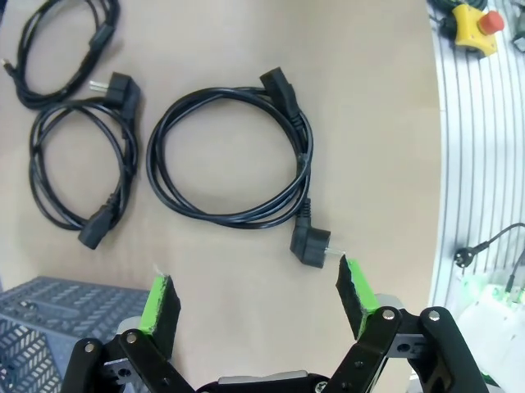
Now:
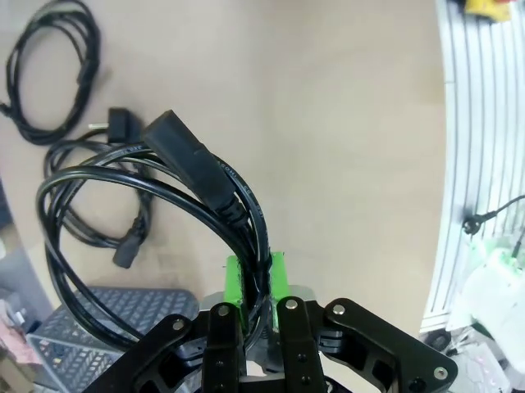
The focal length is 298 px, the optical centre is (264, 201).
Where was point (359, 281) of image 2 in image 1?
hidden
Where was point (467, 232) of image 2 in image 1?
[459, 264]
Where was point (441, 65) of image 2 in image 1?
[434, 71]
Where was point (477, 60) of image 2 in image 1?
[466, 92]
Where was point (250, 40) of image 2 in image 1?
[258, 30]
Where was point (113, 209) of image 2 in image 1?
[91, 185]
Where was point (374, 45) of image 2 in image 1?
[372, 47]
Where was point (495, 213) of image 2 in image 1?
[488, 243]
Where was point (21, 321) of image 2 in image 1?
out of view
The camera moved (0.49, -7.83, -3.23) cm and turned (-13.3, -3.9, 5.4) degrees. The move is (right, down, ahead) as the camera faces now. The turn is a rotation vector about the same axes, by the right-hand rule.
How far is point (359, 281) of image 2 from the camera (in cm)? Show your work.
Same point in image 1: hidden, so can't triangulate
Estimated depth: about 34.6 cm
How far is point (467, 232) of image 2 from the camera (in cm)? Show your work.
Same point in image 1: (459, 264)
Lens distortion: too large to triangulate
Estimated depth: about 44.1 cm
